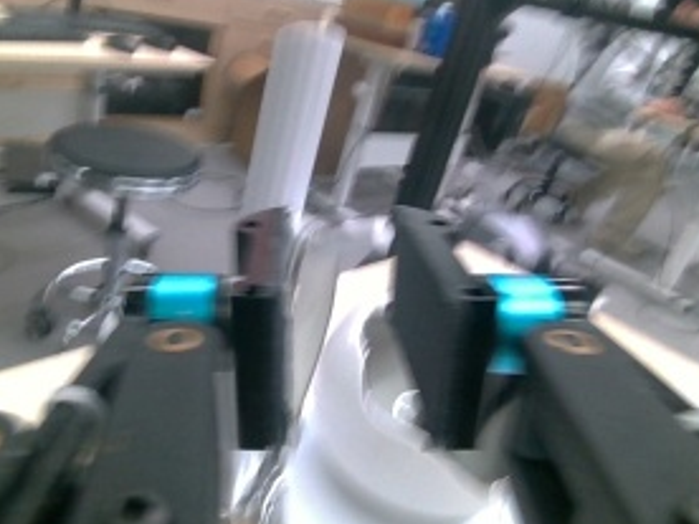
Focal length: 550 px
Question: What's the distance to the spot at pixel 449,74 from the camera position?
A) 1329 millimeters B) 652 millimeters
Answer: A)

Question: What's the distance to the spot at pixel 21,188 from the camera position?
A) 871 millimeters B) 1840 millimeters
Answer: B)

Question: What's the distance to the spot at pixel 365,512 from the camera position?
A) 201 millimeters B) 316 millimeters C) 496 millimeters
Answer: B)

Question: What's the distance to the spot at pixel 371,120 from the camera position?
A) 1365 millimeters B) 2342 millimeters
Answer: B)

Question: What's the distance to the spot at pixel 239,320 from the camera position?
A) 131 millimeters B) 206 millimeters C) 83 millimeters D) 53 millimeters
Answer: C)

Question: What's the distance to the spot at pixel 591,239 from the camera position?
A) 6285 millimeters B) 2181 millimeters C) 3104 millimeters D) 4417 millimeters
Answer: C)

